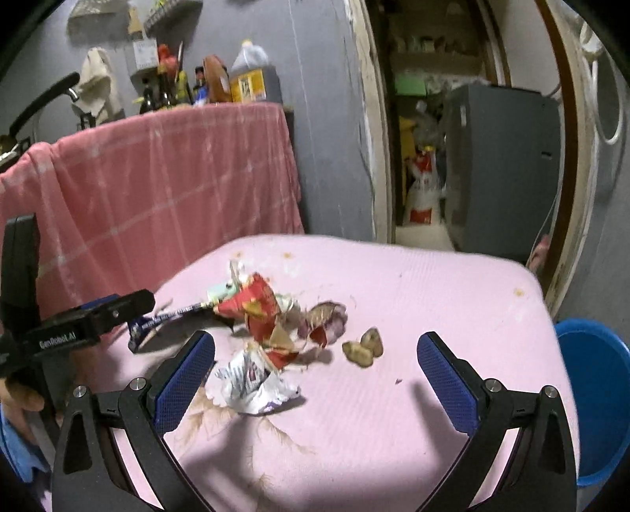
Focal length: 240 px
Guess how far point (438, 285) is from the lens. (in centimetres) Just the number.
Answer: 21.6
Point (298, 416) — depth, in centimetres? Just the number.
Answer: 12.1
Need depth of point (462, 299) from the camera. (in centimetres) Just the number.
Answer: 19.0
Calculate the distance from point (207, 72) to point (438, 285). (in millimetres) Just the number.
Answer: 709
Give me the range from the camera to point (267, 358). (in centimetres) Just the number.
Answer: 14.4
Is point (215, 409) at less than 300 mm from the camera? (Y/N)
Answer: Y.
